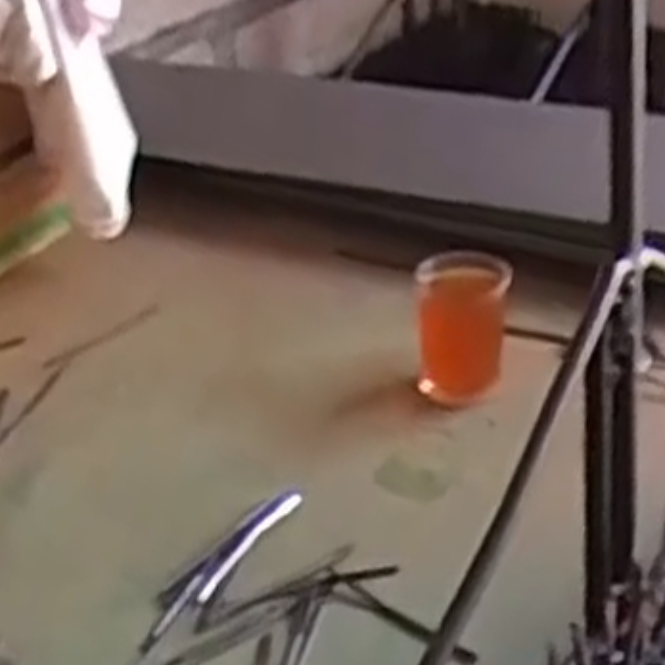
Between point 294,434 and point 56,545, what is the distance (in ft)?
0.515

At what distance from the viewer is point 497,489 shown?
2.595 feet

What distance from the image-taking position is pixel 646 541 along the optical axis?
2.698 feet

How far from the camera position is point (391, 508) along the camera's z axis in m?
0.773

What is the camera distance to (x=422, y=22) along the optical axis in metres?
1.739

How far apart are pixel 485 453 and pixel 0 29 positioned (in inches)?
16.08

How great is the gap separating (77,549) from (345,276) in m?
0.345

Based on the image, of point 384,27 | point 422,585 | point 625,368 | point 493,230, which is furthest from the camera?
point 384,27

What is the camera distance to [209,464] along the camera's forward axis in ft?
2.678

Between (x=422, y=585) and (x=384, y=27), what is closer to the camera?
(x=422, y=585)

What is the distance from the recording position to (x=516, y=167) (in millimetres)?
1144

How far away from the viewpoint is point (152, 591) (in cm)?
72.6

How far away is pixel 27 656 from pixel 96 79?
466mm

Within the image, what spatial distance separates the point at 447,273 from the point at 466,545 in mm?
188

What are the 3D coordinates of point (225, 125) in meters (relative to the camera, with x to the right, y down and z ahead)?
(-0.088, -0.167, 1.146)

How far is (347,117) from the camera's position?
3.733 ft

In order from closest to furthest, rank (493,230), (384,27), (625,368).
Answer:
(625,368) < (493,230) < (384,27)

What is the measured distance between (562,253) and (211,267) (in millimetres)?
260

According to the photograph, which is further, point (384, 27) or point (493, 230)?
point (384, 27)

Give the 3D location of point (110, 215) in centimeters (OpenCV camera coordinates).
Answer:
(-16.2, -8.4, 100.6)

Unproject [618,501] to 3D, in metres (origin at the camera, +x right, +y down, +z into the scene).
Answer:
(0.109, 0.065, 0.537)

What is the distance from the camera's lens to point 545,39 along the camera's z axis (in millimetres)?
1772
